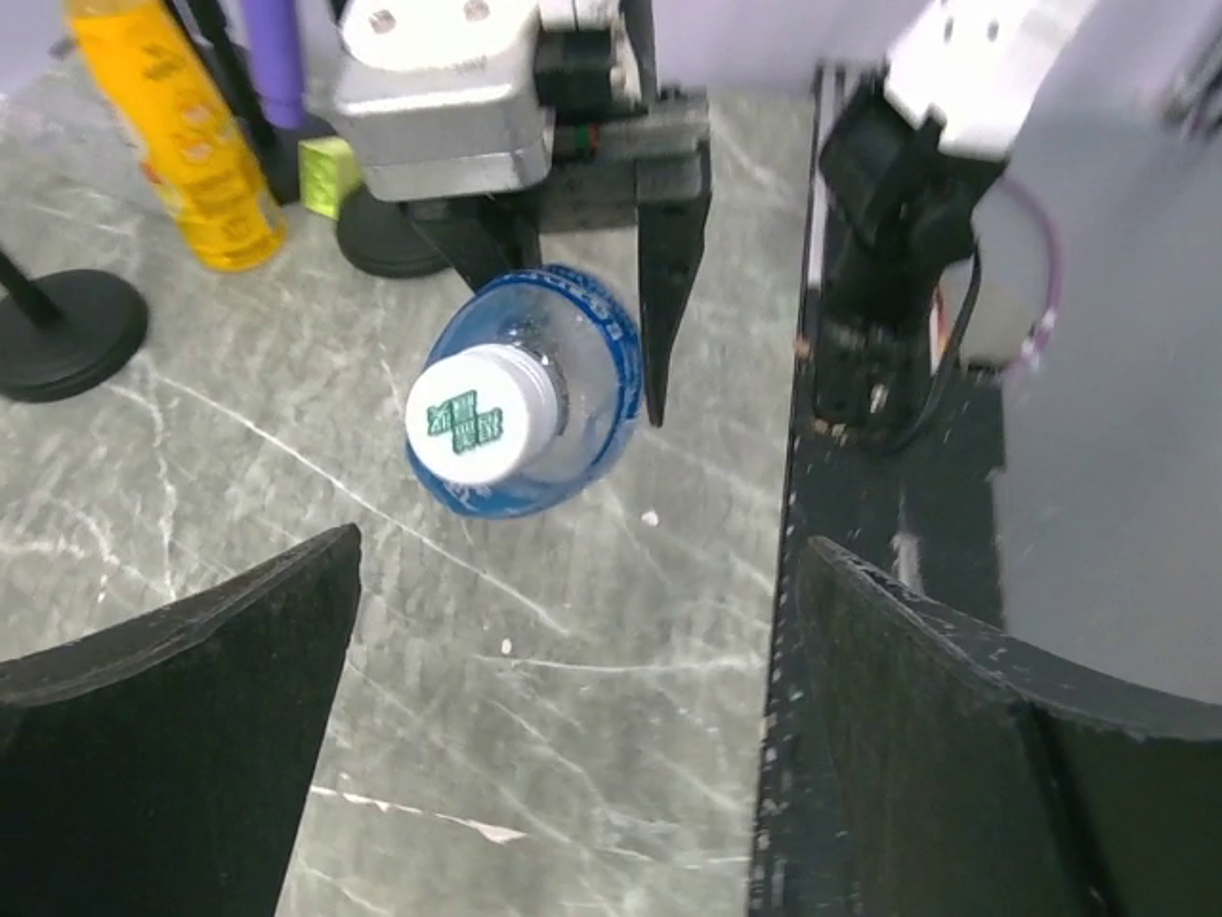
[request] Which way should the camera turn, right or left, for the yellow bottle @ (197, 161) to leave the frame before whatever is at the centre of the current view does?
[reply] Right
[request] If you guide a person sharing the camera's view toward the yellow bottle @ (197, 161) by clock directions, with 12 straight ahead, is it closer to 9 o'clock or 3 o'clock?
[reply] 9 o'clock
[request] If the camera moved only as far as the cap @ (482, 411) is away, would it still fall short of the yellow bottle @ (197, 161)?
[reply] Yes
